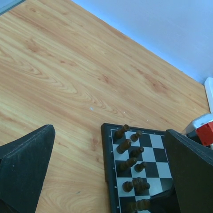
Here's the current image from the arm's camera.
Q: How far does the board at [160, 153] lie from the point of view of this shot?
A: About 408 mm.
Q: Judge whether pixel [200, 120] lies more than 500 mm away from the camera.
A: No.
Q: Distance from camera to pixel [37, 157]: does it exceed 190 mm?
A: No.
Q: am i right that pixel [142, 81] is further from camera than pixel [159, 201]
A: Yes.
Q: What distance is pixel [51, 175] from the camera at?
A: About 308 mm.
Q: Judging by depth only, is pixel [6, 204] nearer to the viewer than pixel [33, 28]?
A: Yes.
